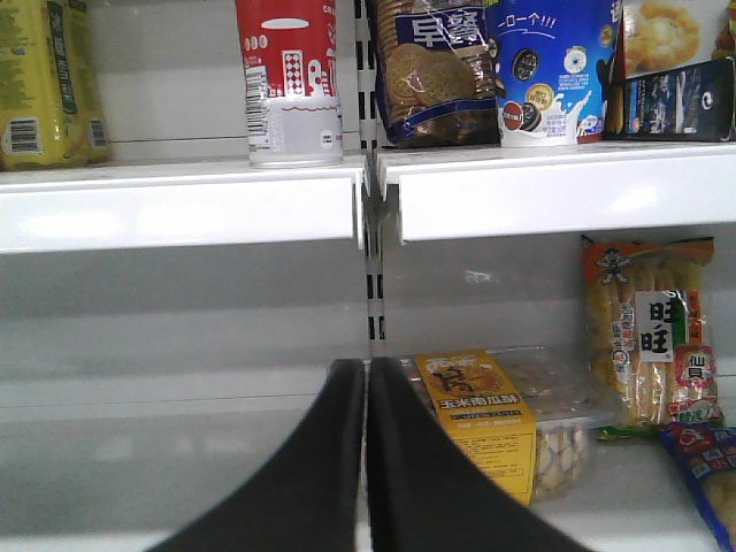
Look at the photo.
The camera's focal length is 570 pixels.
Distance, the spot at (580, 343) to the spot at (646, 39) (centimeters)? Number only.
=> 31.8
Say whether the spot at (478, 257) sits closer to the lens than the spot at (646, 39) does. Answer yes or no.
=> No.
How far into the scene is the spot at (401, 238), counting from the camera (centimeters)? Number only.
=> 26.0
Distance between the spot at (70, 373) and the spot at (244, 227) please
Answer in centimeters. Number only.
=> 47.9
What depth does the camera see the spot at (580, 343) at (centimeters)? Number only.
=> 63.8
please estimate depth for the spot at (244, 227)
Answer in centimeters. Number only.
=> 28.5
